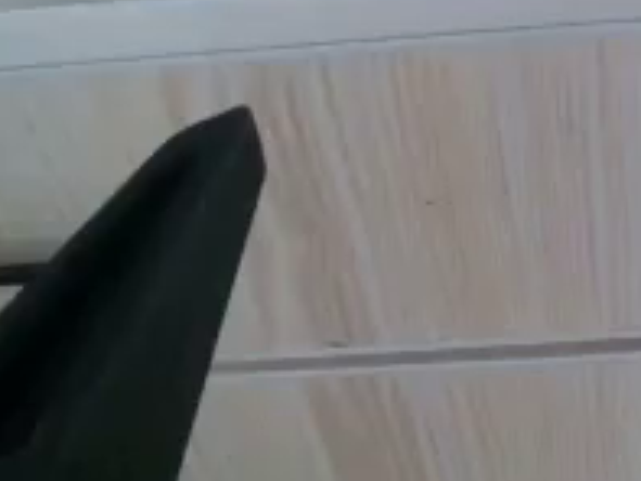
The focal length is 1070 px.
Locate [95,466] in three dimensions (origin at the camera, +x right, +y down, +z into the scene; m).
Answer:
(-0.016, 0.017, 0.090)

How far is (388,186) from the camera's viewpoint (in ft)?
1.002

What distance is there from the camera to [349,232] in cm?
31.7

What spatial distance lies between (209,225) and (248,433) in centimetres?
28.0

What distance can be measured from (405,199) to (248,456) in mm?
134

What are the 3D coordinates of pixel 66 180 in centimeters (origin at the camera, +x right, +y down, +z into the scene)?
(-6.6, -1.7, 32.0)

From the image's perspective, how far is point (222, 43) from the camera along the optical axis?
29.3 cm

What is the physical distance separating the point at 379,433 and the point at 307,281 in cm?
7.5

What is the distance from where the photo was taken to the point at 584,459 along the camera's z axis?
380 mm

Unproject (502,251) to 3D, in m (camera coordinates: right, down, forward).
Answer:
(0.054, 0.004, 0.313)

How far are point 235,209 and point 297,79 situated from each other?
175 millimetres

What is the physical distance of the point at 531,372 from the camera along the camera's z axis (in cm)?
34.9

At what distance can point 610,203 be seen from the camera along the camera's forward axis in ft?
0.981

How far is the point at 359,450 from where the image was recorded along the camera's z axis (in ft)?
1.270

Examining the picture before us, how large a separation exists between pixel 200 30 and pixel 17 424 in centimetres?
21.2

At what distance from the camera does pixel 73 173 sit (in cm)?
31.8

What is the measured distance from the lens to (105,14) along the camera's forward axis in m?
0.297
